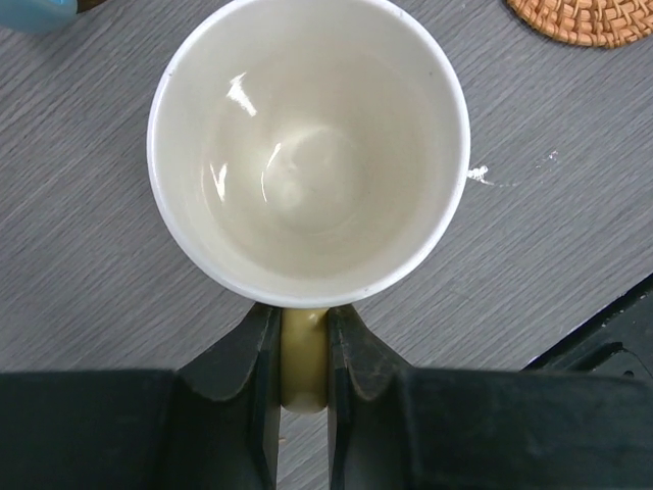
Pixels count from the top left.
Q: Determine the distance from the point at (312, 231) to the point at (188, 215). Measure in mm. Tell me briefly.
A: That's roughly 52 mm.
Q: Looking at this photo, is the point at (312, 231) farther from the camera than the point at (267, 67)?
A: Yes.
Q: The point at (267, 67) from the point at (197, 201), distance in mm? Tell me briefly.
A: Approximately 43 mm.
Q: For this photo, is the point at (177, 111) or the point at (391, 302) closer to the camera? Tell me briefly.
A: Looks like the point at (177, 111).
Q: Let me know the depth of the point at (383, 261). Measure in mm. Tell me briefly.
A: Looks like 118 mm.
